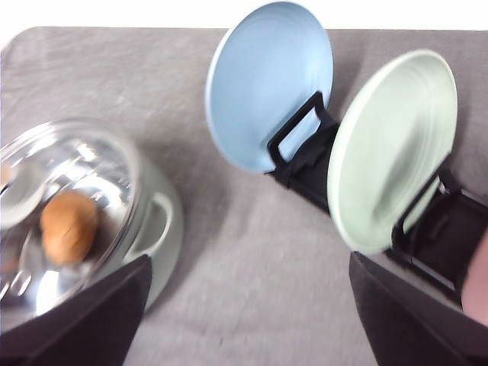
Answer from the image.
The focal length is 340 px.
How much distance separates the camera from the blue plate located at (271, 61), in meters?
Approx. 0.425 m
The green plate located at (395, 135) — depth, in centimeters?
Approx. 36.3 cm
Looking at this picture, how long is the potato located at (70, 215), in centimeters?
Approx. 8.7 cm
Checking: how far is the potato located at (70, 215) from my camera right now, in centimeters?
Approx. 40.8 cm
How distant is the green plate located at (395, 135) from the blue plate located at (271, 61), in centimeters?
Approx. 17.2 cm
